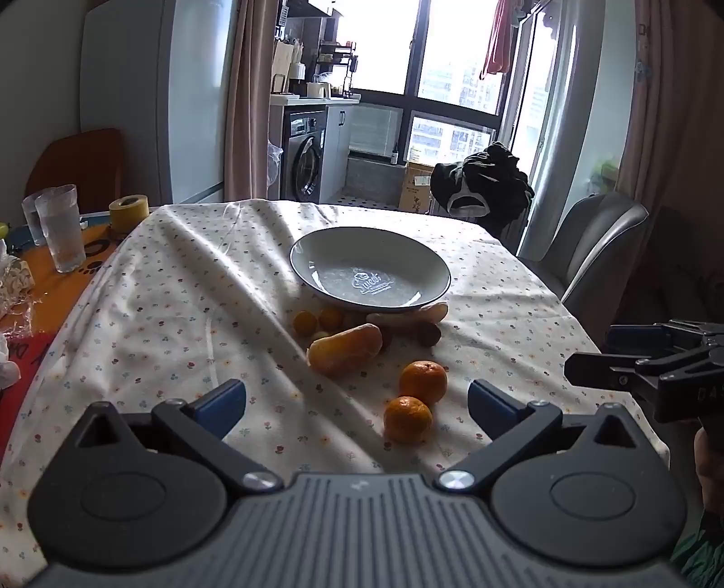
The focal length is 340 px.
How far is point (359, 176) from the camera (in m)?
2.847
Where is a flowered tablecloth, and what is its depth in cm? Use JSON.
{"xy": [190, 281], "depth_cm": 39.7}
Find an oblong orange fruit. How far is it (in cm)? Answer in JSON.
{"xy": [346, 348], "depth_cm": 30.0}
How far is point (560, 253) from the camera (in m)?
1.214
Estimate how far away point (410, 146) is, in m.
2.723
